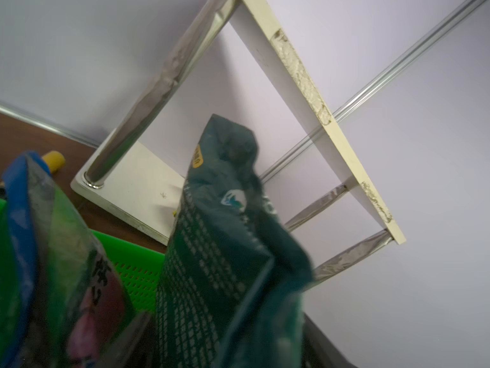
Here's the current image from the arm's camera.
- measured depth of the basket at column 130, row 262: 9.6 inches
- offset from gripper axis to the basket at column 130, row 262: 3.9 inches to the left; 3.6 inches down
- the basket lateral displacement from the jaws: 3.9 inches to the left
